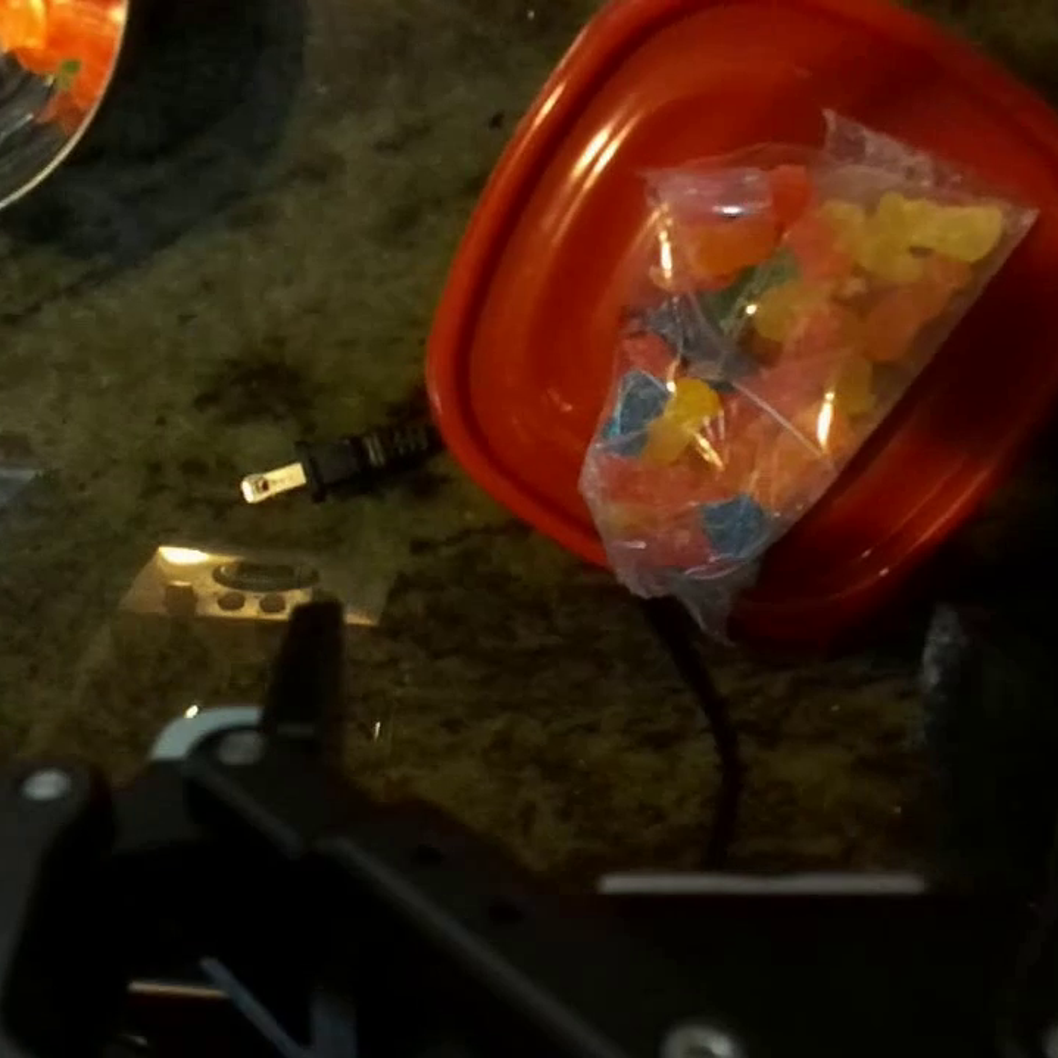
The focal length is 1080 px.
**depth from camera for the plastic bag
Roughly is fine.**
25 cm

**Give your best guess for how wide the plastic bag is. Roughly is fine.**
7 cm

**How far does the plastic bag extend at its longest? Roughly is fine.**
11 cm

